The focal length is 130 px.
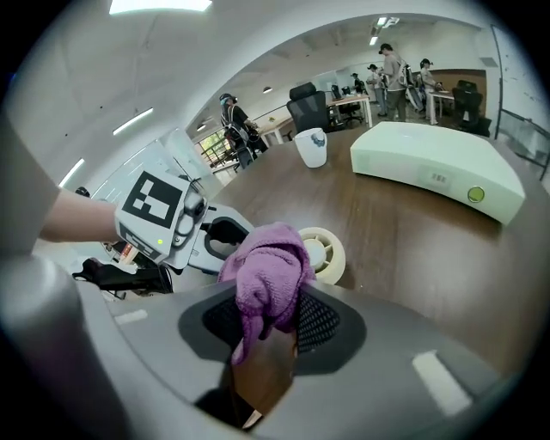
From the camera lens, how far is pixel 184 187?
0.14 meters

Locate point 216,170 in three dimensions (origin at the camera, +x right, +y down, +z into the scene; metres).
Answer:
(-2.419, -1.771, 4.801)

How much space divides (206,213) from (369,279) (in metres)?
0.23

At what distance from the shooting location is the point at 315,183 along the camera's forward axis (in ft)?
0.97

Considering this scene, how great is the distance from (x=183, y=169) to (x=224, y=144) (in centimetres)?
189.3

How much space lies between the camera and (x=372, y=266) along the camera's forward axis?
0.427 ft

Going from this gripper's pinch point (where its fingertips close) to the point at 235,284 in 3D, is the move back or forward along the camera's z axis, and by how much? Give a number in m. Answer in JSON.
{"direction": "back", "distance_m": 0.020}

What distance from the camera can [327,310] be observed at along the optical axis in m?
0.06

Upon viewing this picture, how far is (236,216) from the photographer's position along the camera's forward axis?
20.8 centimetres

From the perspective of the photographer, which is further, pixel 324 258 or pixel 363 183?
pixel 363 183

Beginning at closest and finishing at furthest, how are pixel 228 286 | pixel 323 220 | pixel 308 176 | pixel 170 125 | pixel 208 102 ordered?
1. pixel 228 286
2. pixel 323 220
3. pixel 308 176
4. pixel 208 102
5. pixel 170 125

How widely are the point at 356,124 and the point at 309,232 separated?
3985 mm

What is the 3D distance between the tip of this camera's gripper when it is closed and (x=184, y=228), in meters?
0.11

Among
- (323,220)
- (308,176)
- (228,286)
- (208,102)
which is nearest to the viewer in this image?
(228,286)

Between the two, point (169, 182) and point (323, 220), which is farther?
point (323, 220)

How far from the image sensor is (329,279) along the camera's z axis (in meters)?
0.12

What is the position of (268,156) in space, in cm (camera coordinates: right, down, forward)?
(-4.0, -29.7, 63.3)

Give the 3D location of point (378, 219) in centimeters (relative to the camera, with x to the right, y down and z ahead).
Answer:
(15.5, 0.8, 16.6)

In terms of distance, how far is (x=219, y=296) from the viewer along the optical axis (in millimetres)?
70

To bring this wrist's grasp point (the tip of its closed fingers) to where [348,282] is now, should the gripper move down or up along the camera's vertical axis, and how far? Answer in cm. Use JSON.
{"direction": "down", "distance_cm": 2.8}

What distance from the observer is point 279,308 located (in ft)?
0.27

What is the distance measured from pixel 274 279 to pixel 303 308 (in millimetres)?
35

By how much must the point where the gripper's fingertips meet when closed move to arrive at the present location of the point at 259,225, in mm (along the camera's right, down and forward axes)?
(-28, -29, 169)

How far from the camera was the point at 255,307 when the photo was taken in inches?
3.11

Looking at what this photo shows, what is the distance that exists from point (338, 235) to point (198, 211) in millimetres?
199

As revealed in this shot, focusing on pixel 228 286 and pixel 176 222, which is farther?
pixel 176 222

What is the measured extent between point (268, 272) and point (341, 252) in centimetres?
8.6
